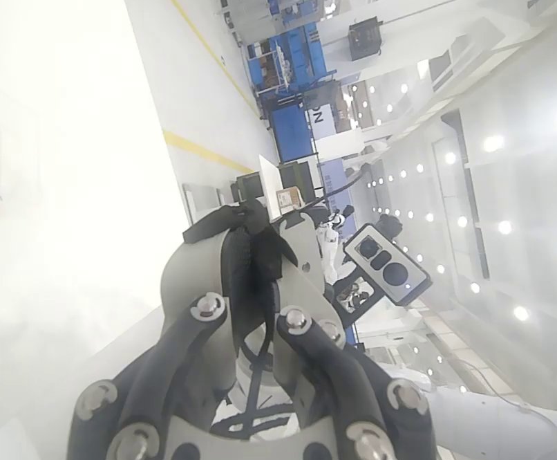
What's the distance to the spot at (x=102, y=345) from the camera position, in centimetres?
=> 34.2 cm
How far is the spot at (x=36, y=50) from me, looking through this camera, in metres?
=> 0.344 m
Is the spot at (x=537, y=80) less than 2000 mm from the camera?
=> no
